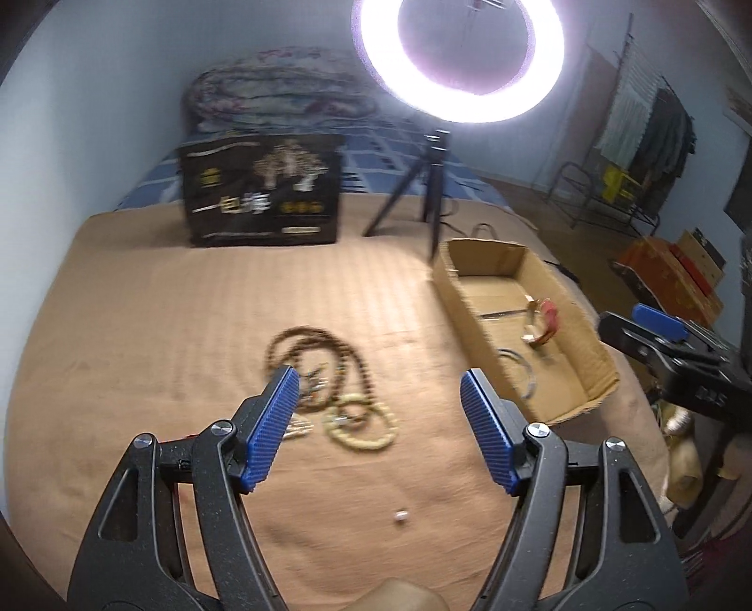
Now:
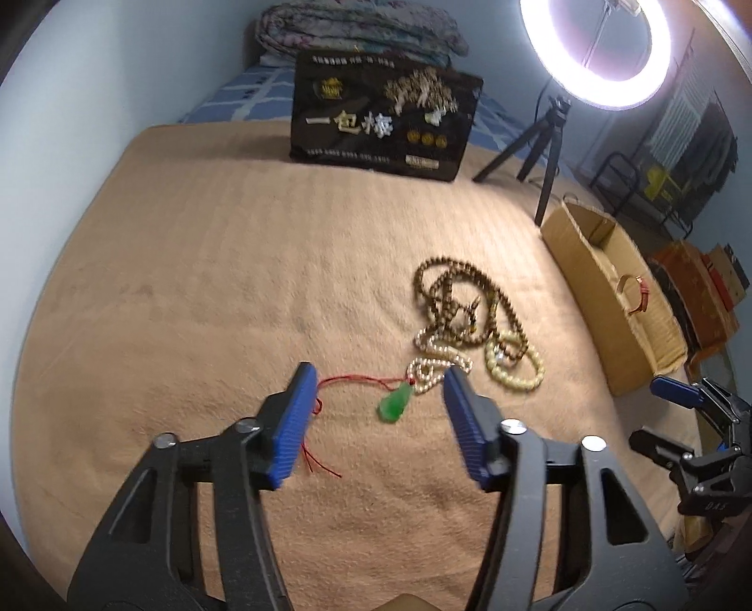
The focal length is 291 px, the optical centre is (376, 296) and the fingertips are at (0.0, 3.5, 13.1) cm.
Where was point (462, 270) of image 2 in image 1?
[314, 337]
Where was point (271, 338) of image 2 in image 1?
[158, 404]
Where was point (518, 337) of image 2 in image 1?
[366, 398]
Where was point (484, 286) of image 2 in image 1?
[338, 350]
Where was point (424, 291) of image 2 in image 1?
[273, 362]
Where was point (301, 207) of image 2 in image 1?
[190, 292]
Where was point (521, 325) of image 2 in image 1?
[374, 385]
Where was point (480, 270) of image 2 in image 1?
[334, 335]
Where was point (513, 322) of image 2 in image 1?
[365, 382]
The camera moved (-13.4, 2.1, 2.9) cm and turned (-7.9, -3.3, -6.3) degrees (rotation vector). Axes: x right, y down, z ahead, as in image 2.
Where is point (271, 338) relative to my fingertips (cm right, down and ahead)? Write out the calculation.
In image 1: (158, 404)
Lens distortion: too large to triangulate
Depth ≈ 20.4 cm
Right of the camera ≈ -7.8 cm
Down from the camera ≈ 3.1 cm
From the fingertips = (right, down, depth) - fingertips = (-7.8, 3.1, 20.4) - (0.0, 3.5, 13.1) = (-7.8, -0.4, 7.3) cm
If I closed now, would that point be between the fingertips? no
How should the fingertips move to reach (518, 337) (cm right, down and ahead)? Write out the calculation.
In image 1: (366, 398)
Lens distortion: too large to triangulate
Depth ≈ 24.5 cm
Right of the camera ≈ 13.1 cm
Down from the camera ≈ 3.8 cm
From the fingertips = (right, down, depth) - fingertips = (13.1, 3.8, 24.5) - (0.0, 3.5, 13.1) = (13.1, 0.3, 11.4) cm
If I closed now, would that point be between the fingertips? no
